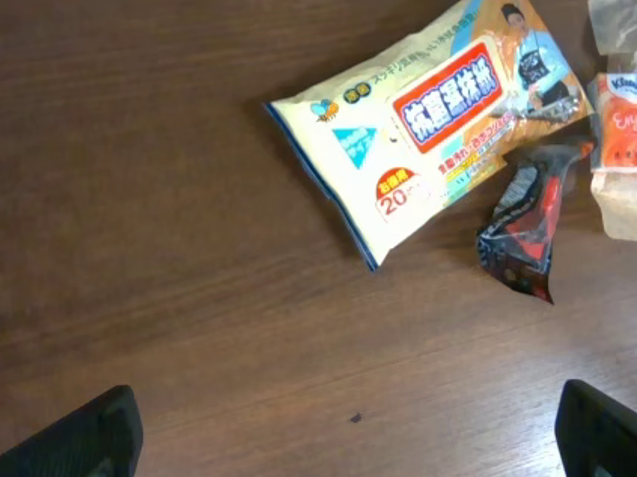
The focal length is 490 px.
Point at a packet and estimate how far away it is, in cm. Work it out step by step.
Pixel: (402, 130)
Opposite edges: (320, 187), (552, 40)
Size in the image = sqrt((552 - 320)^2 + (187 - 40)^2) = 275 px
Physical size: about 20.5 cm
Depth = focal length * physical size / size in the image = 490 * 20.5 / 275 = 36.5 cm
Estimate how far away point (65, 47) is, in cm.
33.9
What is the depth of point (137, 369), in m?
0.329
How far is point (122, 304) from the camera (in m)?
0.331
